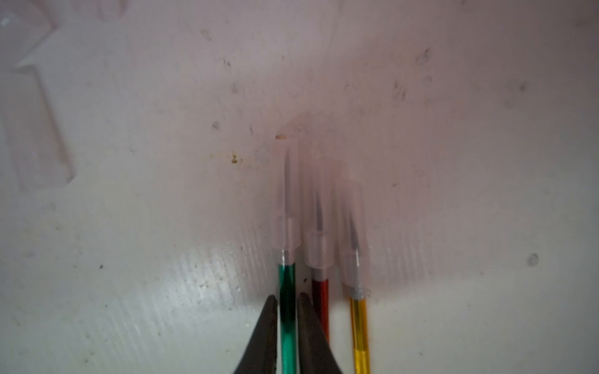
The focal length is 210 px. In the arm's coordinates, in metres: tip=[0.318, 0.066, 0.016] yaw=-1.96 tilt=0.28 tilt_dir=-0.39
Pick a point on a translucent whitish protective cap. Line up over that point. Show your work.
Translucent whitish protective cap: pixel (284, 207)
Going straight down, the gripper lands at: (290, 306)
Error right in the picture ≈ -0.003 m
Error up in the picture ≈ 0.042 m
Picture right, in the arm's axes = (cos(yaw), sin(yaw)) = (cos(-1.96), sin(-1.96)) = (-0.379, -0.925)
Picture up, in the arm's axes = (-sin(yaw), cos(yaw)) = (0.925, -0.379)
Move = error right * picture right + error up * picture up = -0.003 * (-0.379, -0.925) + 0.042 * (0.925, -0.379) = (0.040, -0.013) m
New position = tip + move = (0.318, 0.066) + (0.040, -0.013) = (0.358, 0.053) m
Length of the move = sqrt(0.040^2 + (-0.013)^2) = 0.042 m
Lined up to begin with (within 0.02 m)? 0.042 >= 0.02, so no
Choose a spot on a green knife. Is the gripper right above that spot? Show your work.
Green knife: pixel (288, 323)
Going straight down, the gripper lands at: (290, 306)
Error right in the picture ≈ -0.002 m
Error up in the picture ≈ -0.004 m
Picture right, in the arm's axes = (cos(yaw), sin(yaw)) = (cos(-1.96), sin(-1.96)) = (-0.379, -0.925)
Picture up, in the arm's axes = (-sin(yaw), cos(yaw)) = (0.925, -0.379)
Move = error right * picture right + error up * picture up = -0.002 * (-0.379, -0.925) + (-0.004) * (0.925, -0.379) = (-0.003, 0.003) m
New position = tip + move = (0.318, 0.066) + (-0.003, 0.003) = (0.315, 0.069) m
Length of the move = sqrt((-0.003)^2 + 0.003^2) = 0.004 m
Lined up (within 0.02 m)? 0.004 < 0.02, so yes
